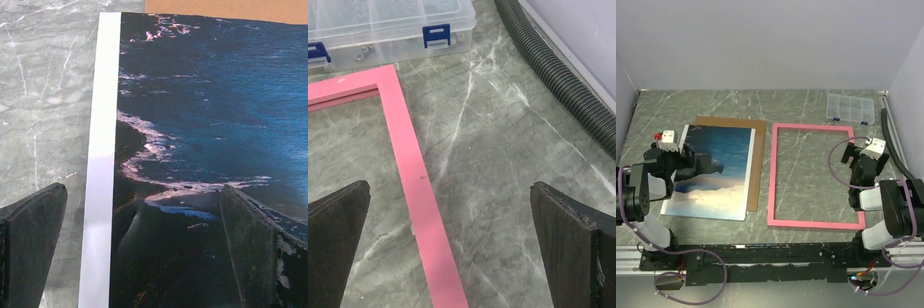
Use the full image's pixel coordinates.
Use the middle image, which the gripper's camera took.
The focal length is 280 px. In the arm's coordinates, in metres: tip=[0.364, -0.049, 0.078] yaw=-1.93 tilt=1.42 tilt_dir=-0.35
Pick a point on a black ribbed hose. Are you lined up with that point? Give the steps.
Black ribbed hose: pixel (593, 114)
Going straight down, the gripper lands at: (455, 227)
Error right in the picture ≈ 0.119 m
Error up in the picture ≈ 0.091 m
Picture right, in the arm's axes = (cos(yaw), sin(yaw)) = (cos(-1.93), sin(-1.93)) = (-0.352, -0.936)
Picture up, in the arm's axes = (-sin(yaw), cos(yaw)) = (0.936, -0.352)
Move = error right * picture right + error up * picture up = 0.119 * (-0.352, -0.936) + 0.091 * (0.936, -0.352) = (0.043, -0.143) m
Goal = tip + move = (0.364, -0.049) + (0.043, -0.143) = (0.407, -0.192) m
Distance to move = sqrt(0.043^2 + (-0.143)^2) = 0.149 m
Lined up (within 0.02 m)? 0.149 >= 0.02, so no
